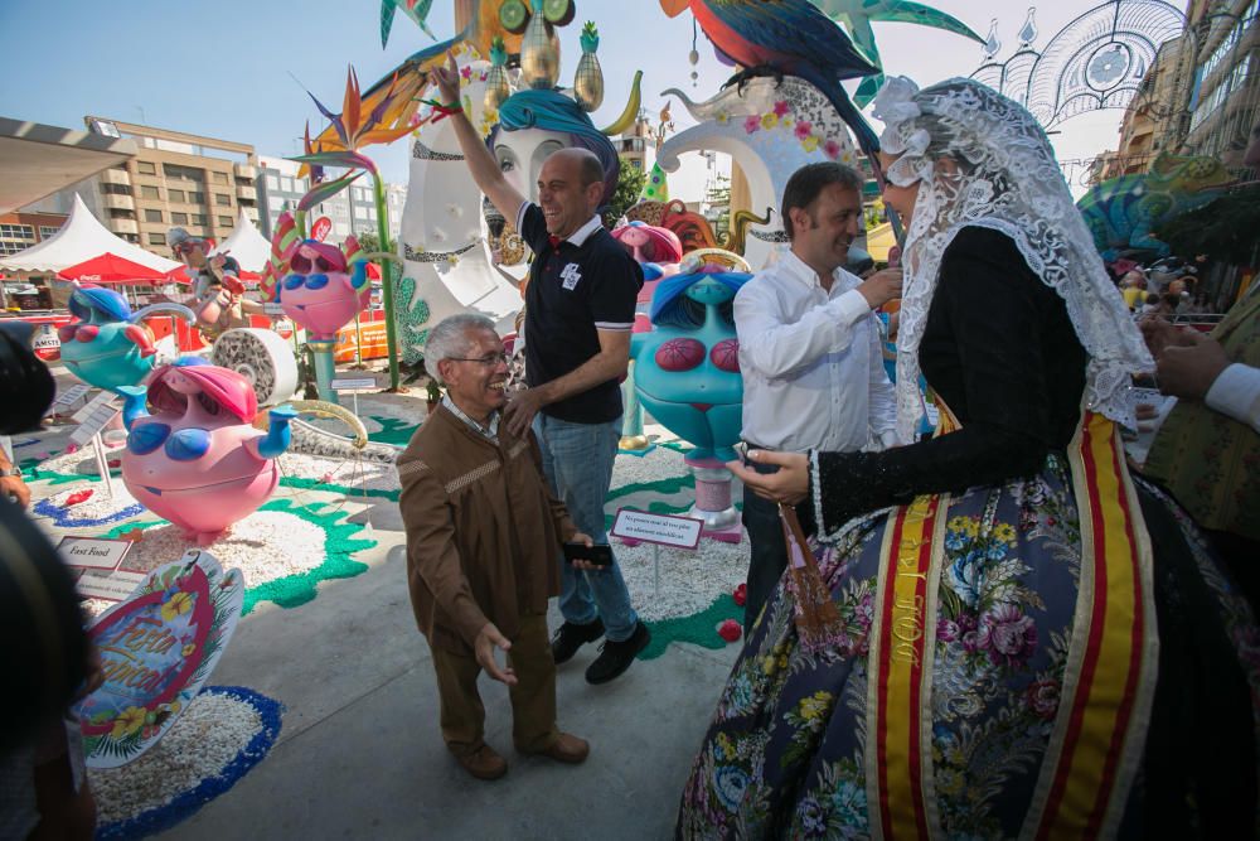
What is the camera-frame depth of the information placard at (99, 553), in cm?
227.7
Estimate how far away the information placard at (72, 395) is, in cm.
393.9
